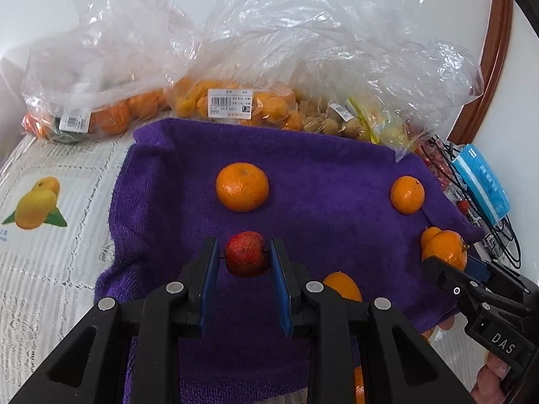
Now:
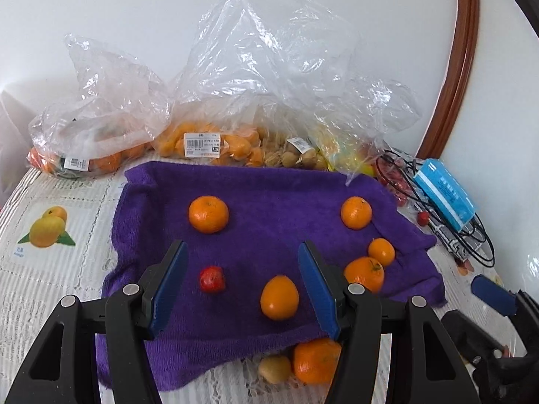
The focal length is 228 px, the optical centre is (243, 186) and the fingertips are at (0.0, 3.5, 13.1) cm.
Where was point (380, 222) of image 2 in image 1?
[429, 207]
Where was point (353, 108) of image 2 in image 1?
[418, 72]
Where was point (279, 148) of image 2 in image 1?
[321, 113]
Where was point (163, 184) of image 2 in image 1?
[182, 145]
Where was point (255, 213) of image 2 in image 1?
[298, 187]
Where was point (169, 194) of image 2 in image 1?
[190, 158]
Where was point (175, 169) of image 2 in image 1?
[198, 129]
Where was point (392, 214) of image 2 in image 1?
[440, 200]
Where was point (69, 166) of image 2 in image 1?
[65, 127]
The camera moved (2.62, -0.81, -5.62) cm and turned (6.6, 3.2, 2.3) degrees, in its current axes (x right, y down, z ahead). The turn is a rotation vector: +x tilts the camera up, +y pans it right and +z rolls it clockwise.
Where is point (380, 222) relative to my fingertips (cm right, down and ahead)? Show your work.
In image 1: (429, 207)
Lens distortion: too large to triangulate
Estimated depth ≈ 27.7 cm
Right of the camera ≈ 19.5 cm
Down from the camera ≈ 5.1 cm
From the fingertips = (right, down, depth) - fingertips = (19.5, 5.1, 27.7) - (0.0, 3.5, 13.1) = (19.5, 1.6, 14.6) cm
If I closed now, would that point be between the fingertips? no
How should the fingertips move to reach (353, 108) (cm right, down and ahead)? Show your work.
In image 1: (418, 72)
Lens distortion: too large to triangulate
Estimated depth ≈ 21.0 cm
Right of the camera ≈ 11.7 cm
Down from the camera ≈ -8.2 cm
From the fingertips = (right, down, depth) - fingertips = (11.7, -8.2, 21.0) - (0.0, 3.5, 13.1) = (11.7, -11.7, 7.9) cm
If I closed now, would that point be between the fingertips? no
